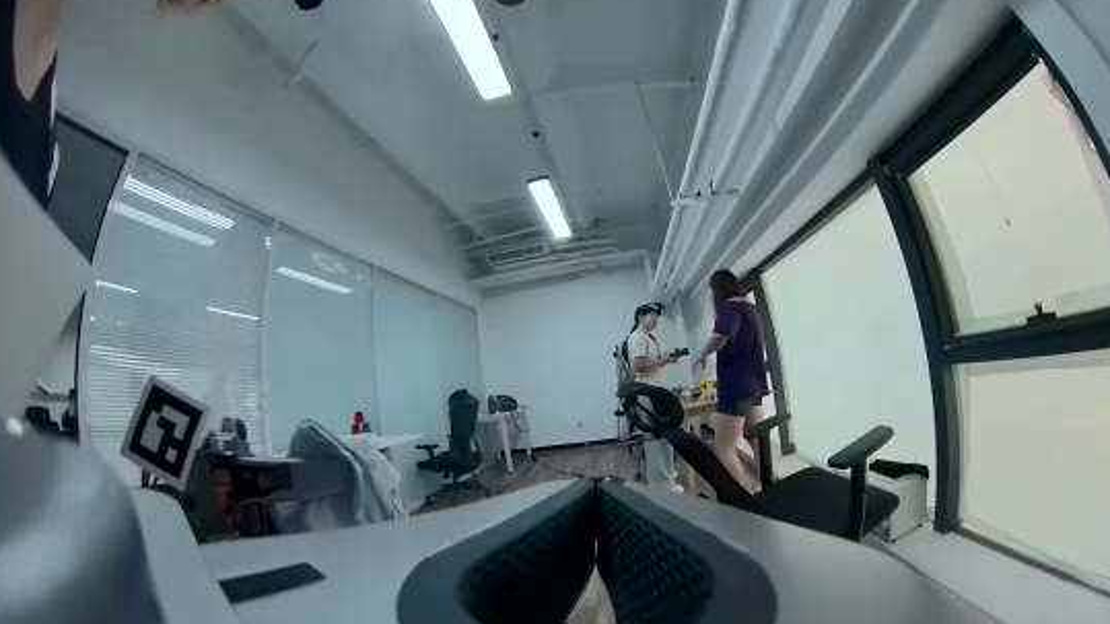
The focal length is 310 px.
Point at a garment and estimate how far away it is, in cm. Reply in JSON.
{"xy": [740, 365], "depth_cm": 183.6}
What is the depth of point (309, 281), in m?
1.882
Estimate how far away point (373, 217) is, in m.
2.655
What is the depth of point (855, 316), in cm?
156.5
